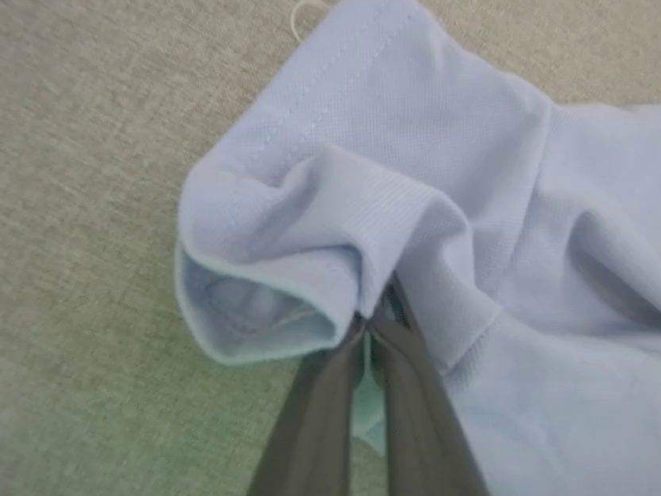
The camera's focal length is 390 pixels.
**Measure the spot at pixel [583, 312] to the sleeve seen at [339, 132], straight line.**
10.1cm.

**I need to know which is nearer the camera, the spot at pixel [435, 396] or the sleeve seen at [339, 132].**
The spot at pixel [435, 396].

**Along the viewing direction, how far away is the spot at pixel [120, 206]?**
10.0cm.

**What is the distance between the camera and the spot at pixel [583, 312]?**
12.6cm.

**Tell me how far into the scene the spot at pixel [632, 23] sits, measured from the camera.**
16.1cm.

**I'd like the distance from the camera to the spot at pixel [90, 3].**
10.3cm.

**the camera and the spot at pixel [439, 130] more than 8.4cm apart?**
Yes.

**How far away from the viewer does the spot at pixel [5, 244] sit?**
9.3cm.

